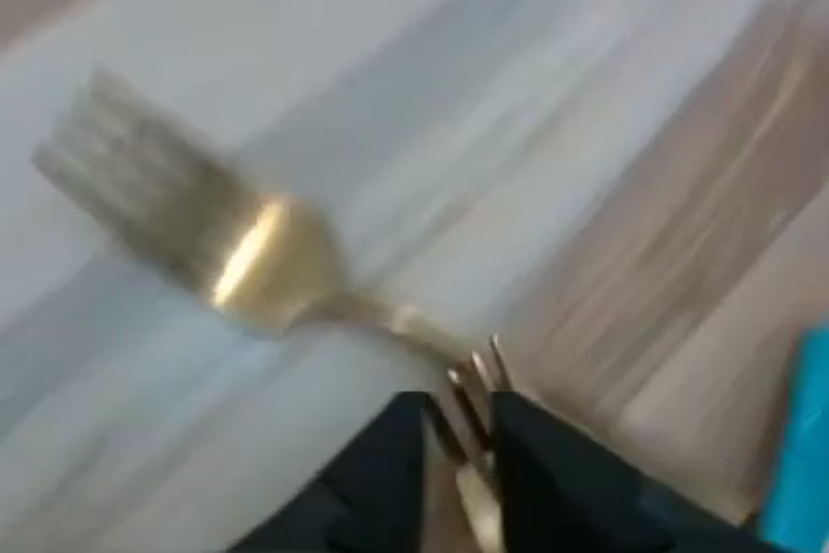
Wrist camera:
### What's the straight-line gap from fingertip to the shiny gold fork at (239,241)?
About 5.3 centimeters.

